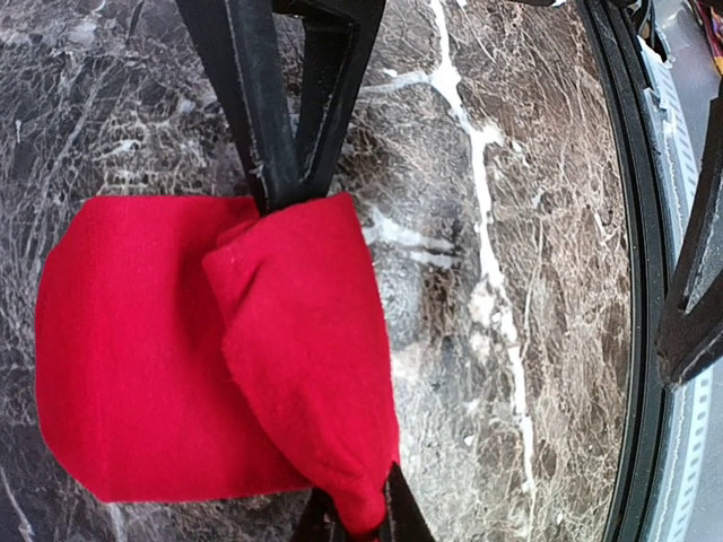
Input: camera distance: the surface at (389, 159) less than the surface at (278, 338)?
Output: No
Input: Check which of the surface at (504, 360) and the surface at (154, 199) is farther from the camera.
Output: The surface at (504, 360)
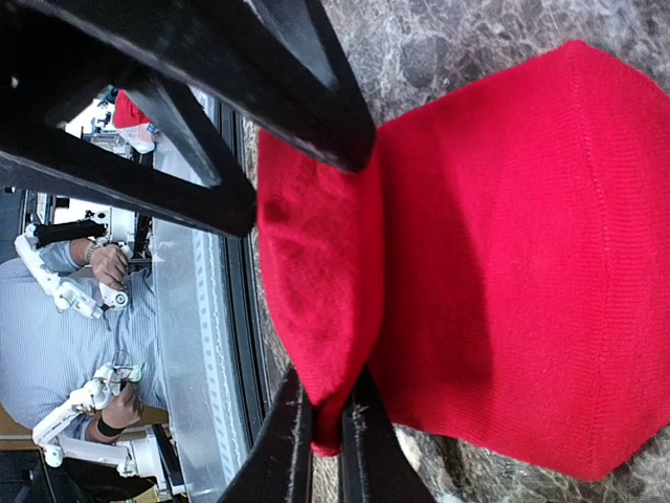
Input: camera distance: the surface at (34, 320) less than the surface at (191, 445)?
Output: No
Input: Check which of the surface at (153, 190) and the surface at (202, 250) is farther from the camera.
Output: The surface at (202, 250)
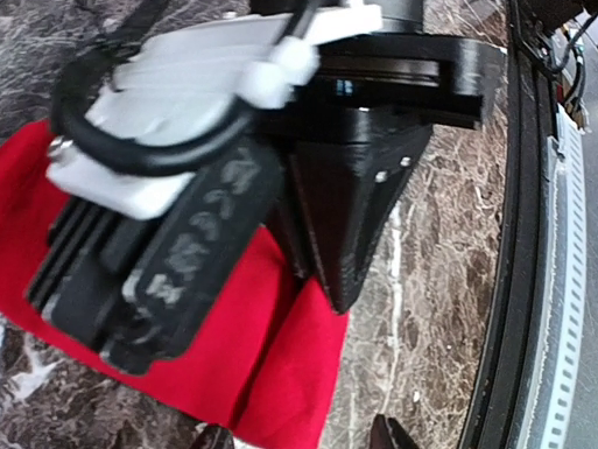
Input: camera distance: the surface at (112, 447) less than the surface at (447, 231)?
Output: Yes
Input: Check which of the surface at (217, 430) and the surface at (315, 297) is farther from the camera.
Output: The surface at (315, 297)
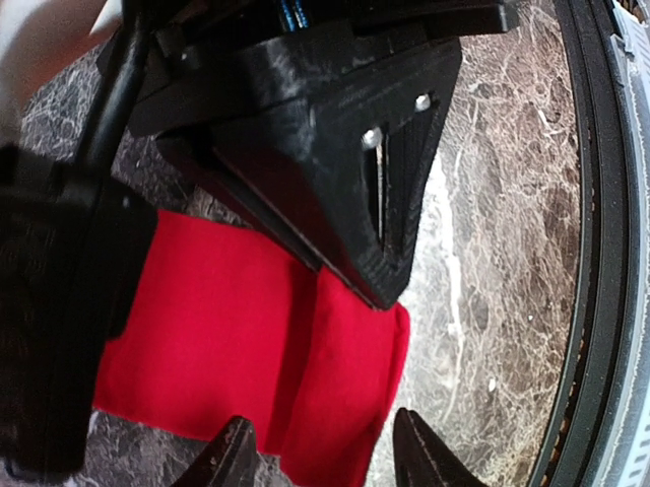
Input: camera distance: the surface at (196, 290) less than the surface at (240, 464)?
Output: No
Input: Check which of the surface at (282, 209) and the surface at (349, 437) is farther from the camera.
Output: The surface at (349, 437)
